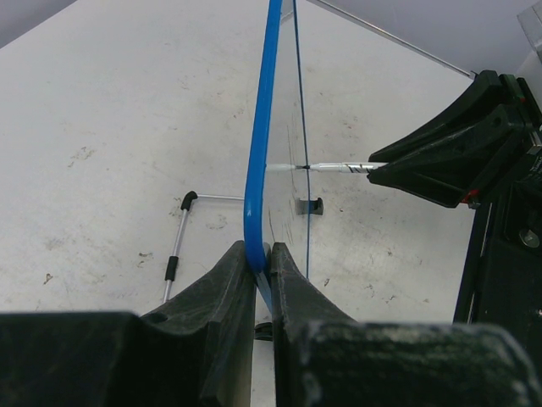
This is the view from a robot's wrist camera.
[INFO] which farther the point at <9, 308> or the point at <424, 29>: The point at <424, 29>
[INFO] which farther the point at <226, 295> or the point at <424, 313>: The point at <424, 313>
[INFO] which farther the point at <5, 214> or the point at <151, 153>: The point at <151, 153>
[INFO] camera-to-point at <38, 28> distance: 55 centimeters
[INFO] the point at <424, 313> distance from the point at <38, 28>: 67 centimeters
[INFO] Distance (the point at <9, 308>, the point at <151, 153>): 23 centimeters
